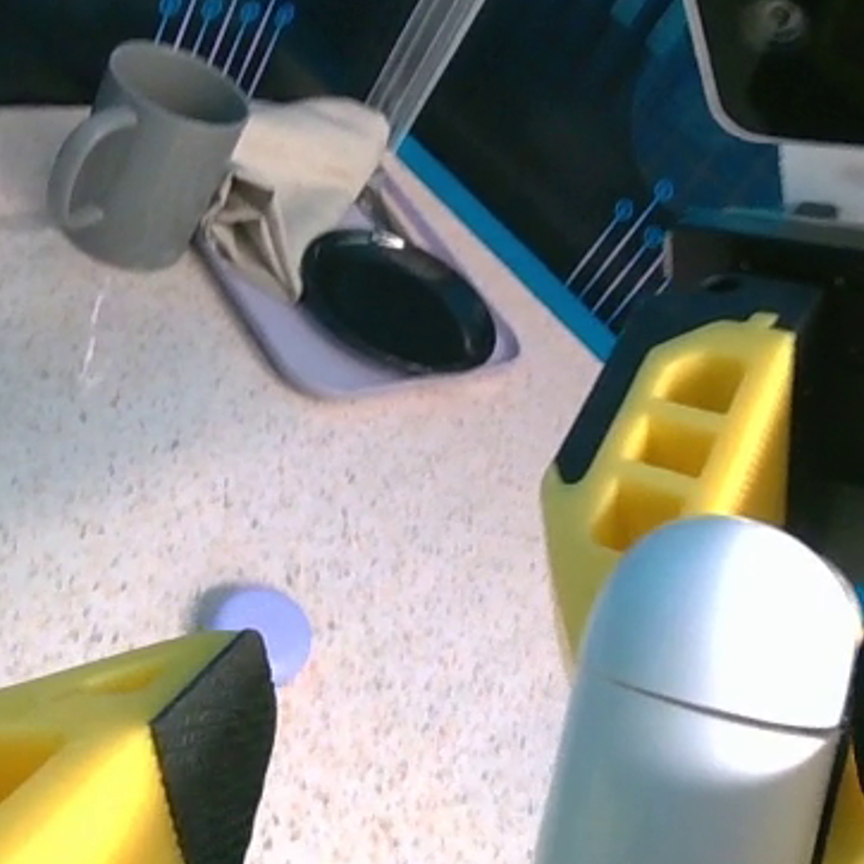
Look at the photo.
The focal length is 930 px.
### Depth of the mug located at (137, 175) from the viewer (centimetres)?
52.5 cm

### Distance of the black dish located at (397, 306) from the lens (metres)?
0.671 m

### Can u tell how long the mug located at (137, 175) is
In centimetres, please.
13.5 cm

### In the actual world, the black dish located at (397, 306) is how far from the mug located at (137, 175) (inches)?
8.0 in

